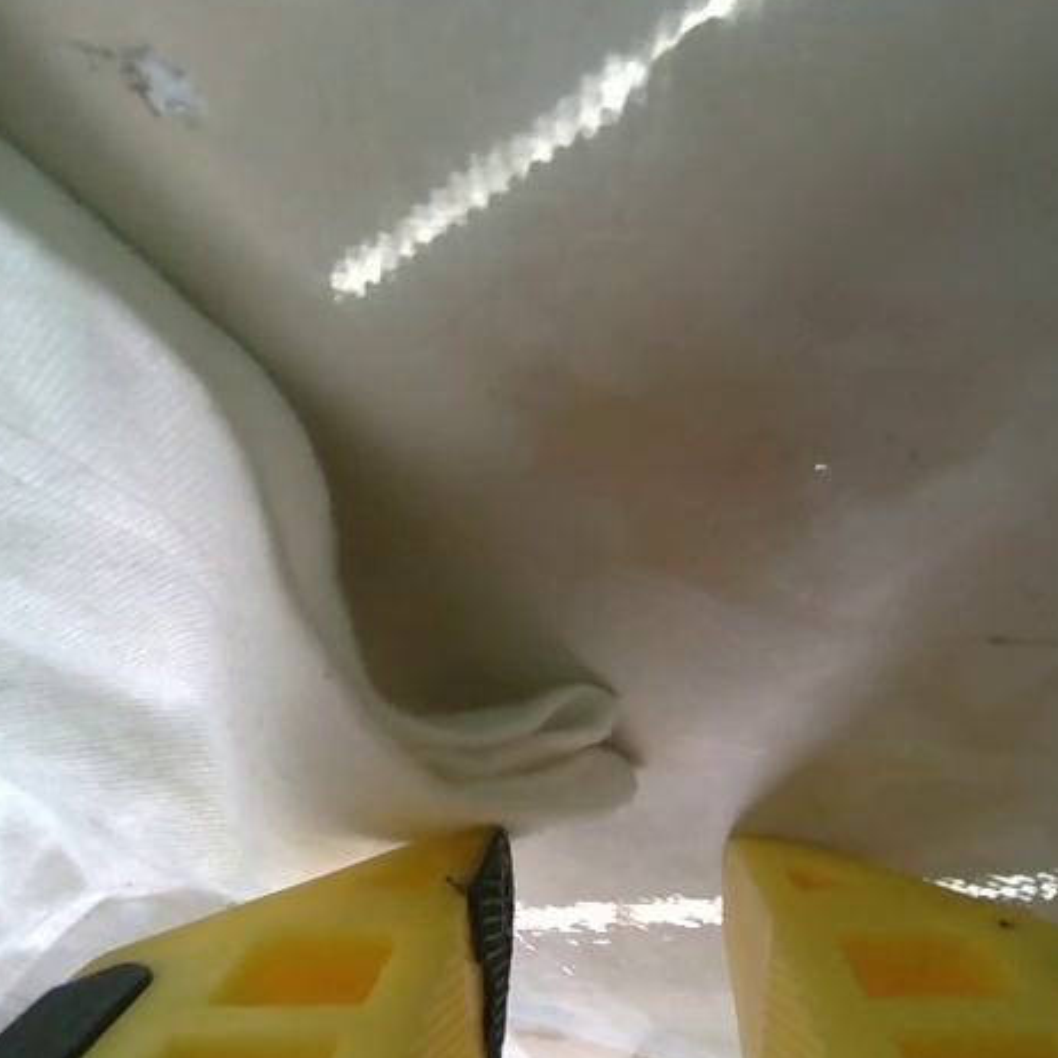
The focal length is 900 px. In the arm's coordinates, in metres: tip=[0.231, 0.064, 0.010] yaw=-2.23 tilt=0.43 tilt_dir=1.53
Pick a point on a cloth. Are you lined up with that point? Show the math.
Cloth: pixel (140, 736)
Where the gripper would land: (627, 846)
Error right in the picture ≈ -0.054 m
Error up in the picture ≈ 0.006 m
Picture right, in the arm's axes = (cos(yaw), sin(yaw)) = (cos(-2.23), sin(-2.23)) = (-0.612, -0.790)
Picture up, in the arm's axes = (-sin(yaw), cos(yaw)) = (0.790, -0.612)
Move = error right × picture right + error up × picture up = -0.054 × (-0.612, -0.790) + 0.006 × (0.790, -0.612) = (0.038, 0.039) m
Target = tip + move = (0.231, 0.064) + (0.038, 0.039) = (0.269, 0.103) m
Length of the move = √(0.038² + 0.039²) = 0.054 m
Lined up (within 0.02 m)? 0.054 ≥ 0.02, so no
